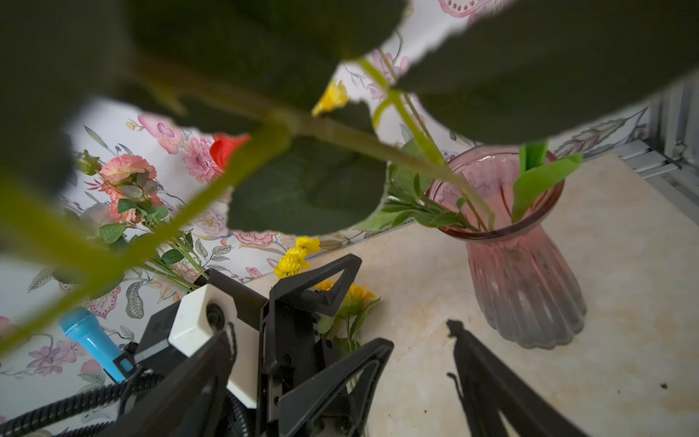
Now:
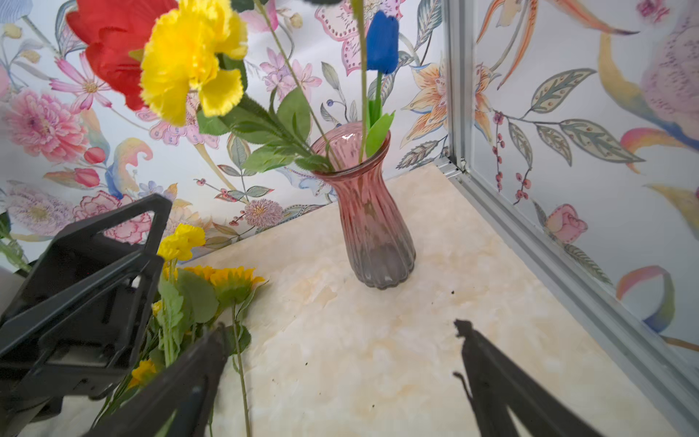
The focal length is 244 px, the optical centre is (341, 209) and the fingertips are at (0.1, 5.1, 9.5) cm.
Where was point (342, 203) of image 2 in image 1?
[475, 254]
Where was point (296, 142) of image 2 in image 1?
[418, 207]
